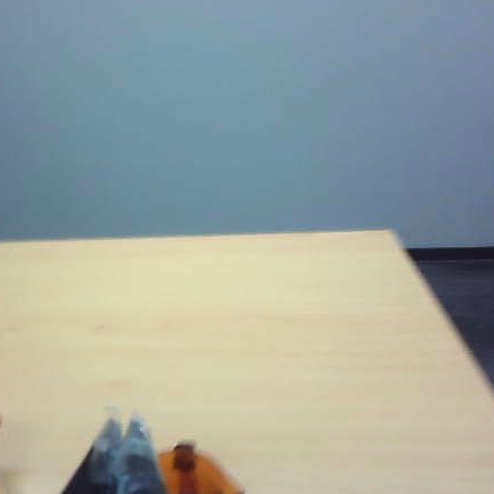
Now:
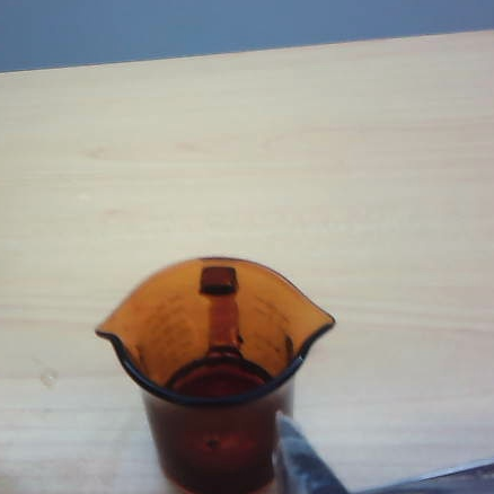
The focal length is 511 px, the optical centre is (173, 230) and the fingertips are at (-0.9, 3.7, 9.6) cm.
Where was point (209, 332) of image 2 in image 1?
out of view
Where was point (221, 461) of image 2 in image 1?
out of view
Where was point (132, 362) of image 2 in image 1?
out of view
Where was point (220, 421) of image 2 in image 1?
out of view
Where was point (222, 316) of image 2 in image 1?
[186, 486]
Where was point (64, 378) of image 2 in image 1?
out of view
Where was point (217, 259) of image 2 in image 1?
[184, 450]
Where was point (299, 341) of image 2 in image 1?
out of view
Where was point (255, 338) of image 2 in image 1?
out of view
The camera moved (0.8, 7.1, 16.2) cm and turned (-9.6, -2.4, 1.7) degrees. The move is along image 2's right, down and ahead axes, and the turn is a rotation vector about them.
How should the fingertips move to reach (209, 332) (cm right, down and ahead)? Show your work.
Same point in image 1: out of view, so can't triangulate
Depth ~ 18.9 cm
Right of the camera = (x - centre x) * depth / focal length = (209 - 173) * 18.9 / 511 = 1.3 cm
Down from the camera = (y - centre y) * depth / focal length = (332 - 230) * 18.9 / 511 = 3.8 cm
From the fingertips = (right, down, depth) - fingertips = (1.3, 3.8, 18.9) - (-0.9, 3.7, 9.6) = (2.2, 0.1, 9.3) cm
Would the fingertips close on that exact spot? no
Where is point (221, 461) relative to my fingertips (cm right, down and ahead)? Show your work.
Same point in image 1: out of view, so can't triangulate
Depth ~ 15.8 cm
Right of the camera = (x - centre x) * depth / focal length = (221 - 173) * 15.8 / 511 = 1.5 cm
Down from the camera = (y - centre y) * depth / focal length = (461 - 230) * 15.8 / 511 = 7.1 cm
From the fingertips = (right, down, depth) - fingertips = (1.5, 7.1, 15.8) - (-0.9, 3.7, 9.6) = (2.4, 3.4, 6.2) cm
Would the fingertips close on that exact spot? no
